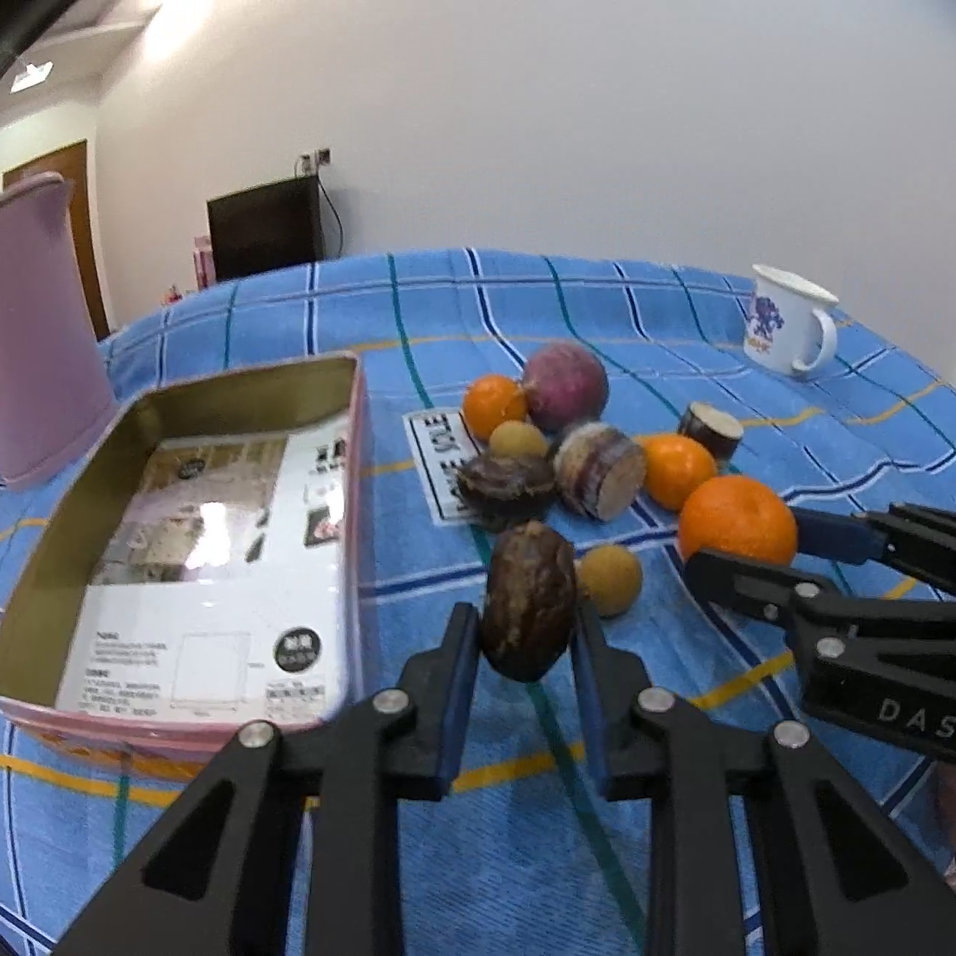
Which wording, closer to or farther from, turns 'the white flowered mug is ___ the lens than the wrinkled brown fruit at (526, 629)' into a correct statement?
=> farther from
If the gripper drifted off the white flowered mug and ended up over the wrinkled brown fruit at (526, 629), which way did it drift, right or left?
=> left
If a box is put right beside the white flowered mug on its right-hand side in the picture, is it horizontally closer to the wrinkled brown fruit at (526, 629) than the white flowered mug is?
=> no
